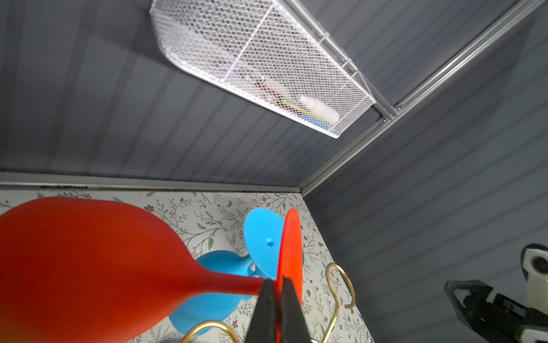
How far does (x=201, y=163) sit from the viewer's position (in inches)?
23.71

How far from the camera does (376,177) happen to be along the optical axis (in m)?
0.838

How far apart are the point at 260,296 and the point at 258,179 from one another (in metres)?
0.731

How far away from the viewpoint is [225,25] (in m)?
0.223

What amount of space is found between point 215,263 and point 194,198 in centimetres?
34.9

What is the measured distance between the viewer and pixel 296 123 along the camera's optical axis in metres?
0.634

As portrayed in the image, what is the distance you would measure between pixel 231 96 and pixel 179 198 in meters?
0.273

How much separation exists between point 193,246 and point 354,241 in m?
0.611

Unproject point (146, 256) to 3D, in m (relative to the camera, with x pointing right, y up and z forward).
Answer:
(-0.066, -0.041, 0.120)

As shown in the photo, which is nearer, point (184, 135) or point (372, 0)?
point (372, 0)

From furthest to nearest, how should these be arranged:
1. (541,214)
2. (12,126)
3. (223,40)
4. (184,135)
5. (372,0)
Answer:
(541,214) > (184,135) > (372,0) > (12,126) > (223,40)

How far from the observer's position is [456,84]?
69.5 centimetres

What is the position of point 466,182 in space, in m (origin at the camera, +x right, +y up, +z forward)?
(0.567, -0.028, 0.665)

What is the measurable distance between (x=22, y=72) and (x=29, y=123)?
0.088 metres

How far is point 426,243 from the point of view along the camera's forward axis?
0.723m

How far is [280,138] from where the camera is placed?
2.168 feet

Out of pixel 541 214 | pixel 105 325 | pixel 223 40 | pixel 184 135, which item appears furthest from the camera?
pixel 541 214

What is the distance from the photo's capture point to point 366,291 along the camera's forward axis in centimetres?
83.5

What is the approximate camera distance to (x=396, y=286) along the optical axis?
0.770 meters

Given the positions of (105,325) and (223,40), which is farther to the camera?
(223,40)

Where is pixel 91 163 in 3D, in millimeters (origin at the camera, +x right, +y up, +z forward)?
(-364, 16, 455)

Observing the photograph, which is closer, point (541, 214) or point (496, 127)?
point (541, 214)

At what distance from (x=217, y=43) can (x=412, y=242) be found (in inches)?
31.62
